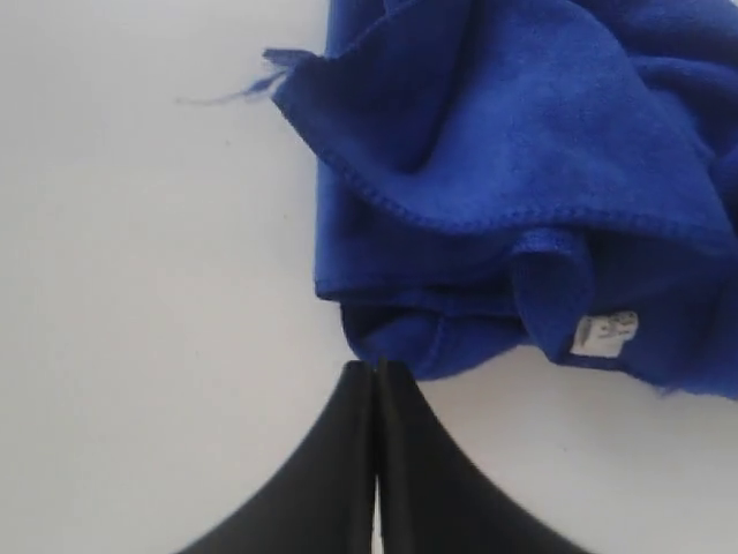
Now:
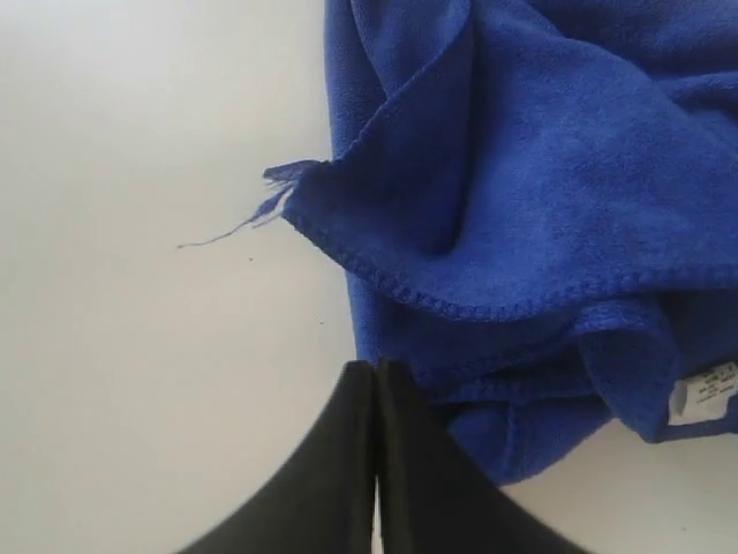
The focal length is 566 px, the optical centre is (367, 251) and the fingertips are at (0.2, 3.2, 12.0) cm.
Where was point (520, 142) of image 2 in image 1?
[499, 82]
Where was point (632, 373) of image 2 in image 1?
[551, 297]
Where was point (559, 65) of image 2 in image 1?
[548, 20]
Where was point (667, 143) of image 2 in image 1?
[623, 107]
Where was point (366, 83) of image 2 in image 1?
out of view
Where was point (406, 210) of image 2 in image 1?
[385, 123]
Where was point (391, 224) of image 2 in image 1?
[370, 132]
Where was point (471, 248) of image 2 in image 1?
[438, 169]
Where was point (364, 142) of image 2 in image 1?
[361, 48]
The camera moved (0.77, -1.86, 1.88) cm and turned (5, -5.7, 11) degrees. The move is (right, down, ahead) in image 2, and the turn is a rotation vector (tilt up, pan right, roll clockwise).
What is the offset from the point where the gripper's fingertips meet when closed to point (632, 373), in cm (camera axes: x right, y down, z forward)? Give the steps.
Match in image 1: (551, 297)
Lens distortion: small
Without the rotation = (551, 297) rotated by (-5, 5.7, -11) degrees = (628, 306)
Disparity in y = 306 - 373 = -67 px
Pixels from centre = 306 - 251 = 55 px
Depth = (focal length * move down - pixels from centre * move ahead) / disparity = (566 * (-1.86) - 55 * 1.88) / (-67) = (-1052.76 - 103.4) / (-67) = -1156.16 / (-67) = 17.3 cm
Right of the camera = (x - centre x) * depth / focal length = (632 - 367) * 17.3 / 566 = 8.1 cm
Down from the camera = (y - centre y) * depth / focal length = (373 - 251) * 17.3 / 566 = 3.7 cm
Offset = (right, down, depth) - fingertips = (8.1, 3.7, 17.3) - (0.2, 3.2, 12.0) = (7.9, 0.5, 5.3) cm
If I closed now, would that point be between the fingertips? no
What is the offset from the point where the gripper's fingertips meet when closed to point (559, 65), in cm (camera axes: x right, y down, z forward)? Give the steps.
Match in image 1: (548, 20)
Lens distortion: small
Without the rotation = (548, 20) rotated by (-5, 5.7, -11) degrees = (561, 34)
Disparity in y = 34 - 65 = -31 px
Pixels from centre = 34 - 251 = -217 px
Depth = (focal length * move down - pixels from centre * move ahead) / disparity = (566 * (-1.86) - (-217) * 1.88) / (-31) = (-1052.76 - (-407.96)) / (-31) = -644.8 / (-31) = 20.8 cm
Right of the camera = (x - centre x) * depth / focal length = (559 - 367) * 20.8 / 566 = 7.1 cm
Down from the camera = (y - centre y) * depth / focal length = (65 - 251) * 20.8 / 566 = -6.8 cm
Offset = (right, down, depth) - fingertips = (7.1, -6.8, 20.8) - (0.2, 3.2, 12.0) = (6.9, -10.0, 8.8) cm
If I closed now, would that point be between the fingertips? no
